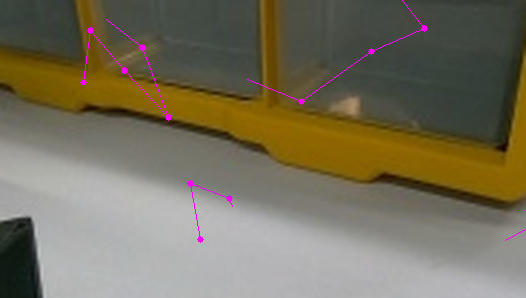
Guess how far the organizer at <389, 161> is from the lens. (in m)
0.28 m
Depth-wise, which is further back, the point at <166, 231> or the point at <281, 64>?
the point at <281, 64>
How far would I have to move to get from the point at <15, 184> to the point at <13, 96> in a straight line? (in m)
0.12 m
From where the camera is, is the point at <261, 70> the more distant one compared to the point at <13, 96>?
no
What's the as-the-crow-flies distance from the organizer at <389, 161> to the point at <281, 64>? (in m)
0.07 m
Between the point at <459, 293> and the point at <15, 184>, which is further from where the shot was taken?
the point at <15, 184>
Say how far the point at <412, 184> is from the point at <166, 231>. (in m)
0.12 m
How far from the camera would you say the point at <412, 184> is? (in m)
0.29 m
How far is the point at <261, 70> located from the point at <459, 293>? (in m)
0.15 m
